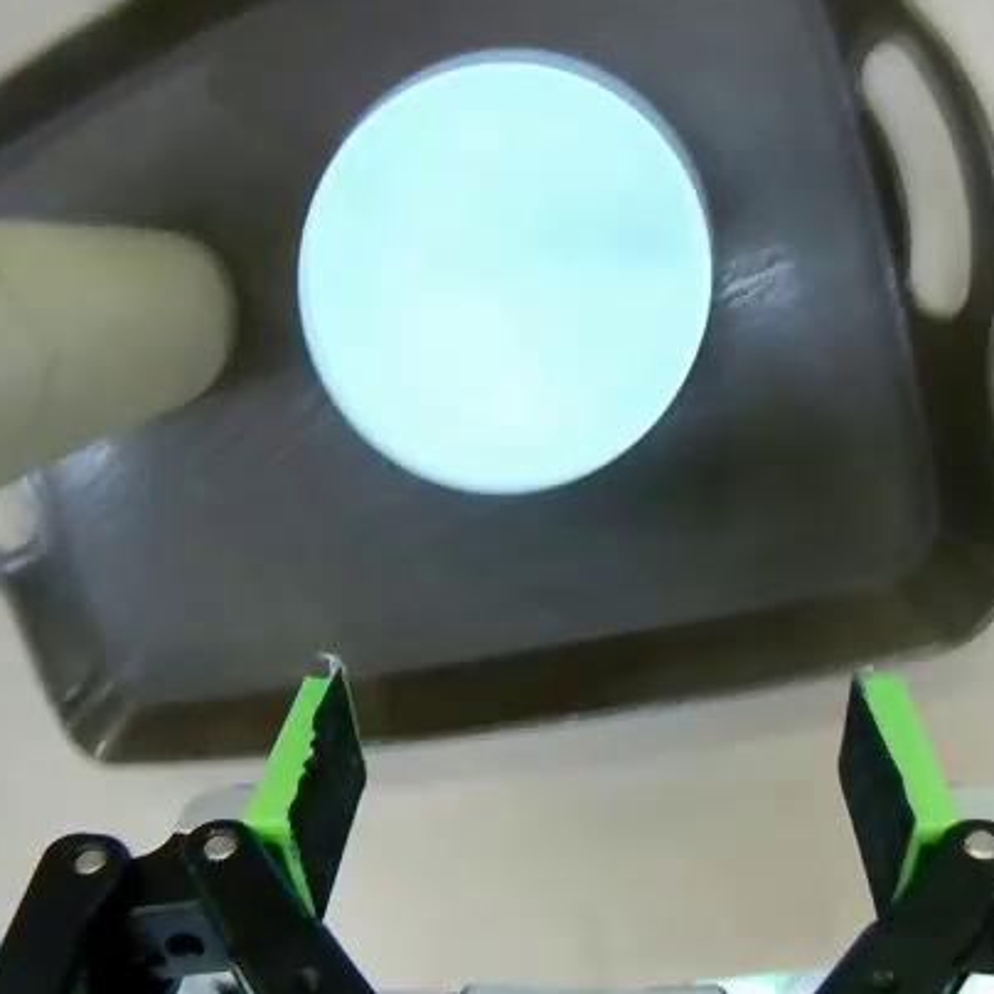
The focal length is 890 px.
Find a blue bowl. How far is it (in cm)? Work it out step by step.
Pixel: (505, 276)
Edges: (505, 52), (505, 493)
Apparent span = 493 - 52 = 441 px
Real span: about 11.8 cm
Distance = focal length * real span / apparent span = 890 * 11.8 / 441 = 23.8 cm
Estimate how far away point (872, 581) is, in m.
0.29
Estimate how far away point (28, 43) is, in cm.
29.9
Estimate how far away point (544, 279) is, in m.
0.23
